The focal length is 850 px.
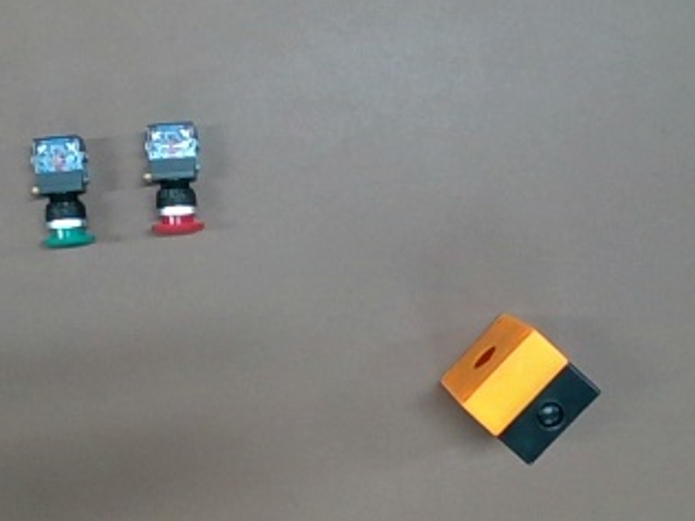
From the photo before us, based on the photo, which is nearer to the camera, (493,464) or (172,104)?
(172,104)

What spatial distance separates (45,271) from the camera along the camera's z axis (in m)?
0.624

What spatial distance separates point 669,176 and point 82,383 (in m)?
0.471

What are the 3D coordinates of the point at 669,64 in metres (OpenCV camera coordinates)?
(0.235, -0.144, 0.660)

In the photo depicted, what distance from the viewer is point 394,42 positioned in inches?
25.05

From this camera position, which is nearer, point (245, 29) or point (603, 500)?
point (245, 29)

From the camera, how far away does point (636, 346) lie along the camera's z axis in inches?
26.72

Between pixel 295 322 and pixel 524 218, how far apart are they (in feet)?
0.619

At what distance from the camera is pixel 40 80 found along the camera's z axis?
24.05 inches

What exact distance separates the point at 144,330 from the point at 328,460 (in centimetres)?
17.5

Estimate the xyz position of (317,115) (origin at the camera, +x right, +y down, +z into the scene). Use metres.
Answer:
(-0.024, -0.107, 0.636)

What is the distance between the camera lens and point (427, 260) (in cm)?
65.5

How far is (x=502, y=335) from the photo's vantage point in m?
0.631

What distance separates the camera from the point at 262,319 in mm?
646

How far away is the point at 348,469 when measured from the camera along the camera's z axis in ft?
2.180

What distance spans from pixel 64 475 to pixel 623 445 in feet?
1.431

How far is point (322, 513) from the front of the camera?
0.666m

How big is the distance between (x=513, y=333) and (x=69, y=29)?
39.0 cm

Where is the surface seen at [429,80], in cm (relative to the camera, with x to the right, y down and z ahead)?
(5.9, -13.3, 64.2)

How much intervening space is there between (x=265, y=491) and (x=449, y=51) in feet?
1.188
